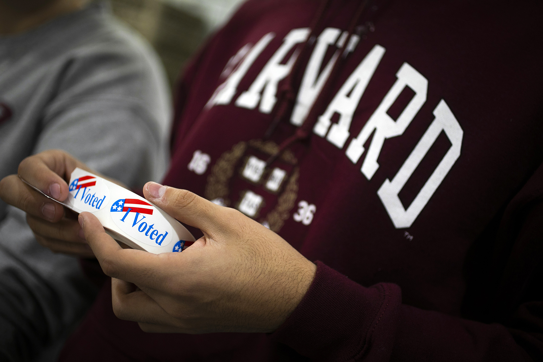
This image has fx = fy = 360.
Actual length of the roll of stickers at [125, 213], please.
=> I make the roll of stickers at [125, 213] about 11.0 centimetres.
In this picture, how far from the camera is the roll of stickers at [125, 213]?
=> Its depth is about 22.7 centimetres.
